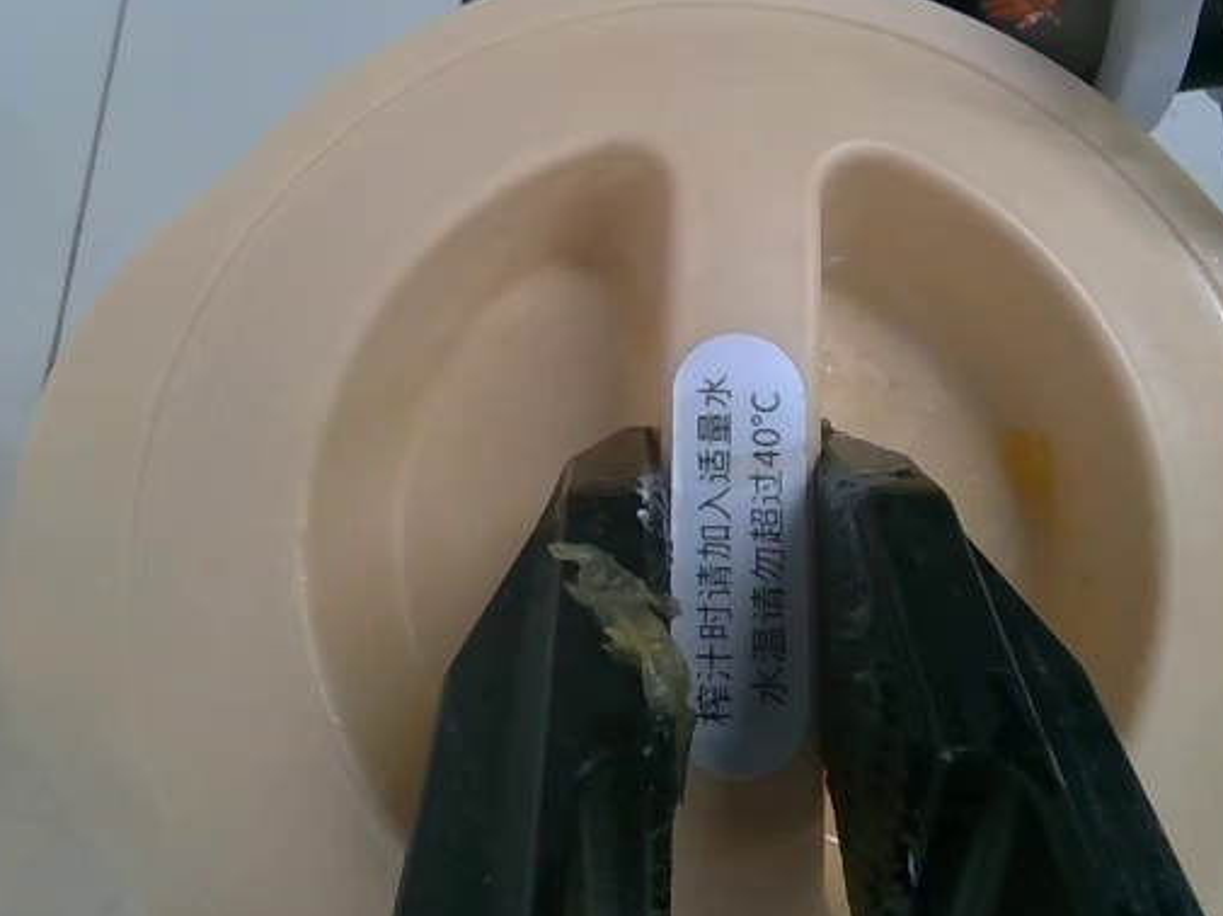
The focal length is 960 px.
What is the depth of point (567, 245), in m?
0.11
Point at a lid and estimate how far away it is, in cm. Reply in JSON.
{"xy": [349, 408], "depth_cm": 9.9}
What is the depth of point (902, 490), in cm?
8.2
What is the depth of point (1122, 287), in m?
0.10
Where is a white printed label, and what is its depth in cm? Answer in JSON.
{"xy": [735, 531], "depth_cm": 8.8}
